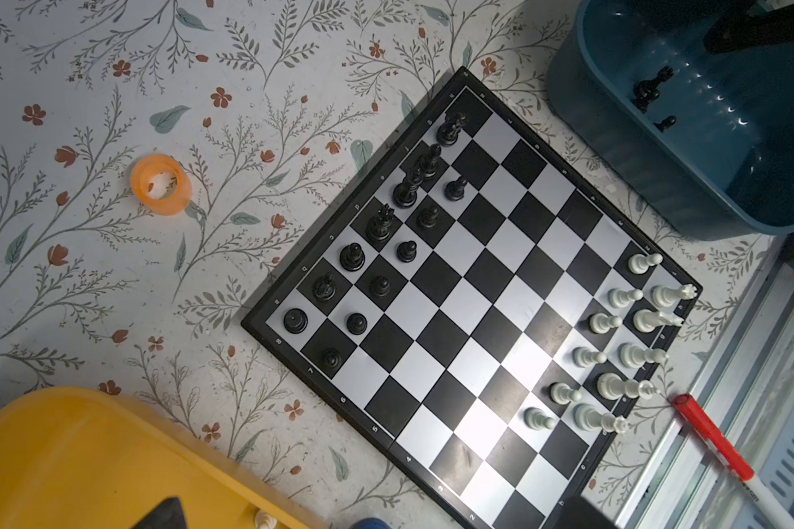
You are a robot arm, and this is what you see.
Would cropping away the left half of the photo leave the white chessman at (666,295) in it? yes
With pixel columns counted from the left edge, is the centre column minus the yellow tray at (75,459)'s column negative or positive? positive
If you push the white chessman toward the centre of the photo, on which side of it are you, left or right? right
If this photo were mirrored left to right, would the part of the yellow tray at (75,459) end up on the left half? no
